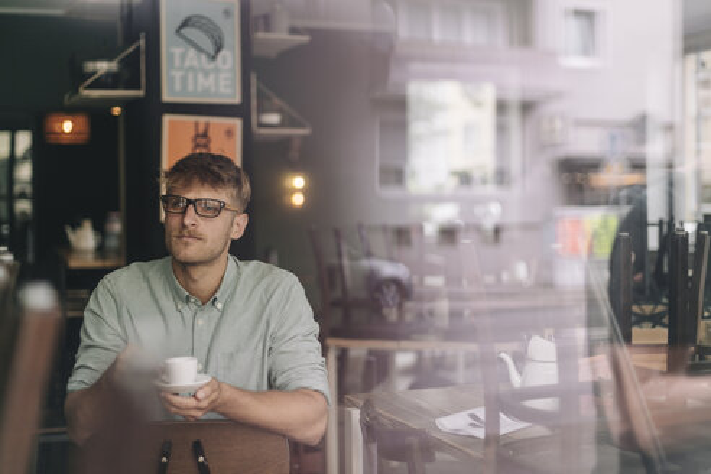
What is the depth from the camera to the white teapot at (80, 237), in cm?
585.9
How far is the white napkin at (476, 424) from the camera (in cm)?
202.7
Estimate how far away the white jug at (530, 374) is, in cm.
202.7
